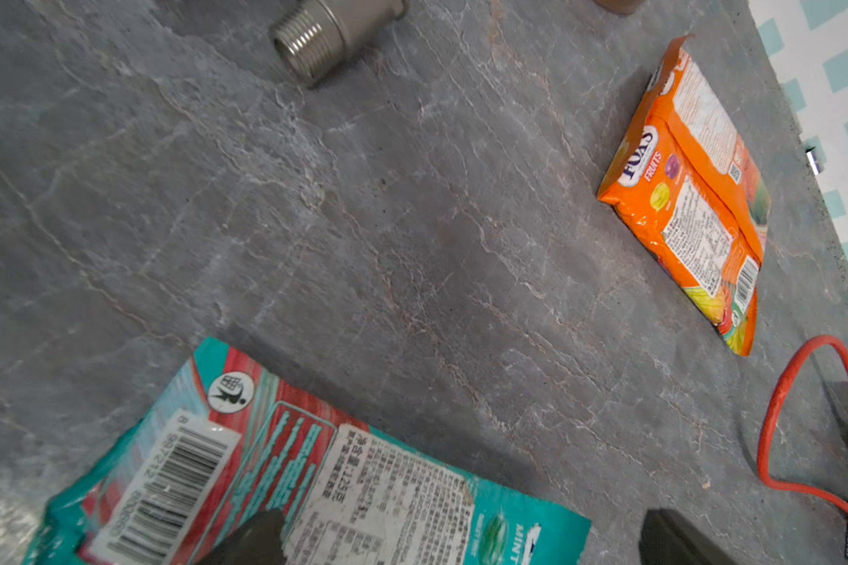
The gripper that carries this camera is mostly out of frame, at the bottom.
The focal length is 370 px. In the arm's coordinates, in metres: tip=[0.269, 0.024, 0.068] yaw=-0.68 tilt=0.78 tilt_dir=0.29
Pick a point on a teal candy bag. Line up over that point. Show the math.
Teal candy bag: pixel (432, 561)
Spot straight below the gripper: (406, 497)
Offset right in the picture: about 0.009 m
Offset up in the picture: about -0.021 m
Picture right, in the arm's axes = (cos(yaw), sin(yaw)) = (cos(-0.68), sin(-0.68)) = (0.778, -0.629)
Picture up, in the arm's axes = (-sin(yaw), cos(yaw)) = (0.629, 0.778)
Move = offset right * picture right + offset up * picture up = 0.009 * (0.778, -0.629) + (-0.021) * (0.629, 0.778) = (-0.006, -0.022) m
New position = tip + move = (0.269, 0.024) + (-0.006, -0.022) = (0.263, 0.002) m
Distance to move = sqrt((-0.006)^2 + (-0.022)^2) = 0.023 m
Already lined up (within 0.02 m)? 0.023 >= 0.02, so no
